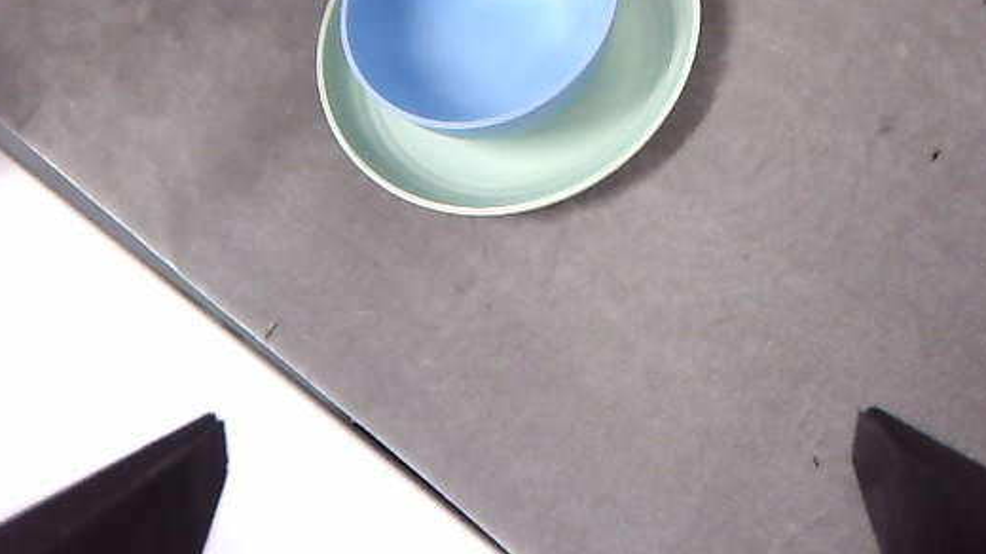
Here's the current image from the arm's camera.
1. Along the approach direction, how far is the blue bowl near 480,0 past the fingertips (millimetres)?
about 359 millimetres
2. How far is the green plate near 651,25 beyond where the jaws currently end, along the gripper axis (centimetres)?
about 33.6 centimetres
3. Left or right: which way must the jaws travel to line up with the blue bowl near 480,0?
left
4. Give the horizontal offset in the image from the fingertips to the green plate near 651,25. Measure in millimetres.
56 millimetres right
